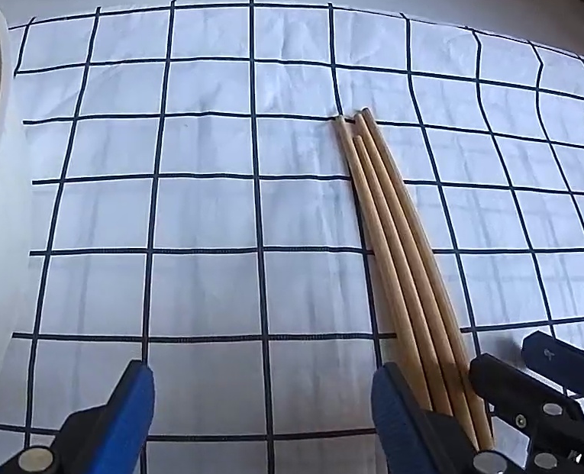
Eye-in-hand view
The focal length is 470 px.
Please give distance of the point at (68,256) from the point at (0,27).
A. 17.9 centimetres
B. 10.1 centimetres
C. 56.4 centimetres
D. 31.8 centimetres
B
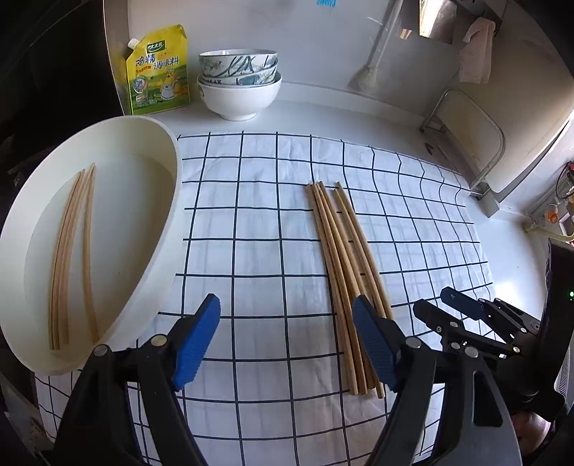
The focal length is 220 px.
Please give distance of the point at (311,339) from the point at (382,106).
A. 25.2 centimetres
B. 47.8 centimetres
B
